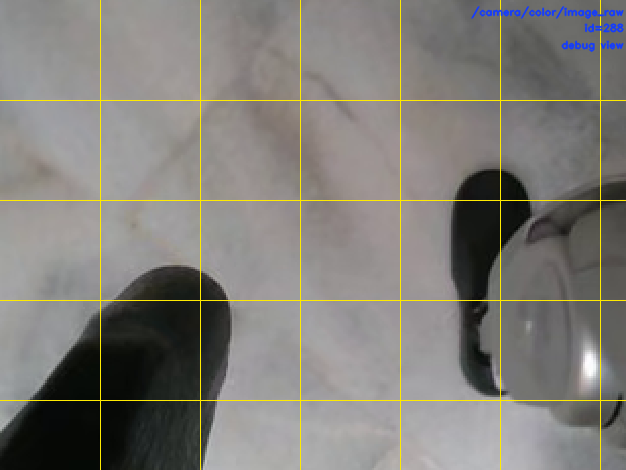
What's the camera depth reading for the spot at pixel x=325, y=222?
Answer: That's 612 mm.
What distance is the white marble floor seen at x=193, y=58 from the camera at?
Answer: Depth: 619 mm.
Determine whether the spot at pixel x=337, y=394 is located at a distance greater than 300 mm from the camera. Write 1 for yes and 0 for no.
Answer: 1
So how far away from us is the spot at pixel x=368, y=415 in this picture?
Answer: The depth is 617 mm.
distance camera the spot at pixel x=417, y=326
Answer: Around 605 mm.
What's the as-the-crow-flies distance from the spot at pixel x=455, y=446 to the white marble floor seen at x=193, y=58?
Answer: Around 406 mm, point to point.
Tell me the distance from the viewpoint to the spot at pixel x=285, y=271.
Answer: 620 mm from the camera.
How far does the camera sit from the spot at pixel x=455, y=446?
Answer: About 608 mm from the camera.
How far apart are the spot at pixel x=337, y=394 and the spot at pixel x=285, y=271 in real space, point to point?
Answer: Somewhere around 118 mm.
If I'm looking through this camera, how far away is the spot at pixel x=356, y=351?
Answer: About 615 mm from the camera.
